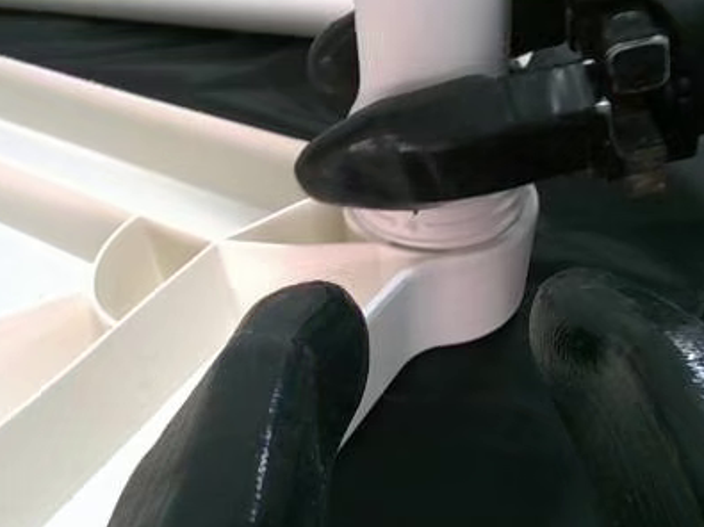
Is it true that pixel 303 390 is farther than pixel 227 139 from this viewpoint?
No

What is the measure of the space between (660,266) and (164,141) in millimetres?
185

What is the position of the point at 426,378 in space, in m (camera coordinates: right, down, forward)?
(0.022, 0.033, 0.210)

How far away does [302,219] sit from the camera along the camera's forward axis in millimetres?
210

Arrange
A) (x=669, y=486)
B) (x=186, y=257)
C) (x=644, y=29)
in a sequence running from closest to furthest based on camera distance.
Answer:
(x=669, y=486), (x=644, y=29), (x=186, y=257)

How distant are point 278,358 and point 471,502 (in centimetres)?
11.9

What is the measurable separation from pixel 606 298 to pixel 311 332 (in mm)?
34

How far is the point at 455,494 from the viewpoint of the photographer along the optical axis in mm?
180

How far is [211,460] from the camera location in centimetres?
6.3

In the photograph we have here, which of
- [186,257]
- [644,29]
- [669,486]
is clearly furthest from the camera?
[186,257]

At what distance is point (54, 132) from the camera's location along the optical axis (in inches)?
12.75

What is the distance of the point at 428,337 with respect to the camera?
213 millimetres

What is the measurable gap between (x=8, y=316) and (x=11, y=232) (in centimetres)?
9.9

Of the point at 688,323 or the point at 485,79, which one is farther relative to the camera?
the point at 485,79

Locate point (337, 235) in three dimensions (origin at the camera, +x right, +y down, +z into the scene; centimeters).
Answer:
(-0.4, -0.8, 21.2)

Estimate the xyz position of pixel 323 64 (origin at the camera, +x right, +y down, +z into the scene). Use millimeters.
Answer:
(-8, -59, 218)

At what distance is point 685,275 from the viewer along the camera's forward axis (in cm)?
23.4

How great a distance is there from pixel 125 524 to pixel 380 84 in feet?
0.44

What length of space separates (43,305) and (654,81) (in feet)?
0.51

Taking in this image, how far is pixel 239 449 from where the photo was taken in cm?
6.3

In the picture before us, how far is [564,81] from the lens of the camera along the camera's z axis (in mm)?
149

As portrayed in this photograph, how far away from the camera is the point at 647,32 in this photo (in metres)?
0.14
